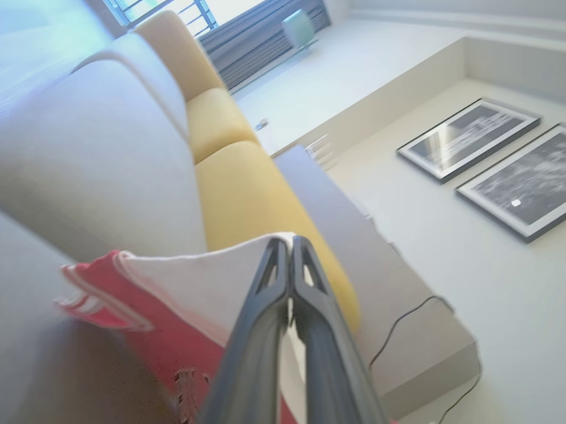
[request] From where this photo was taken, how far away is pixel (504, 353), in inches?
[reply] 37.1
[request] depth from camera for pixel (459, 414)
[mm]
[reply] 879
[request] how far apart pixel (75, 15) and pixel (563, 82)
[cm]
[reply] 314.2
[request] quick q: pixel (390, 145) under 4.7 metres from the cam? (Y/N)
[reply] Y
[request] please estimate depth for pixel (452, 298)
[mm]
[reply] 1144
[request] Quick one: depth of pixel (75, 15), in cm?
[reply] 226.0
